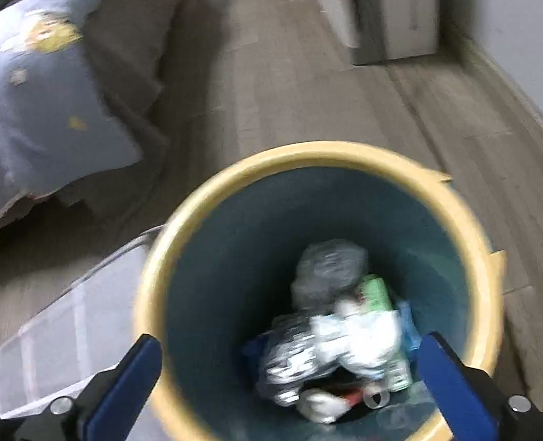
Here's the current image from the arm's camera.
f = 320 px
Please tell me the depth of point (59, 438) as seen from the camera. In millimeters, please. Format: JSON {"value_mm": 48}
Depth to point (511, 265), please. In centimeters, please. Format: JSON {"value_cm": 38.2}
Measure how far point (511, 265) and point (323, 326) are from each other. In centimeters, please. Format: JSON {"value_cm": 31.9}
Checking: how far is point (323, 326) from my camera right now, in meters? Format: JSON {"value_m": 0.317}
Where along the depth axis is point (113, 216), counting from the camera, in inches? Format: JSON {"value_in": 25.9}
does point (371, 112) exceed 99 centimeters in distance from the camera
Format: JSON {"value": false}
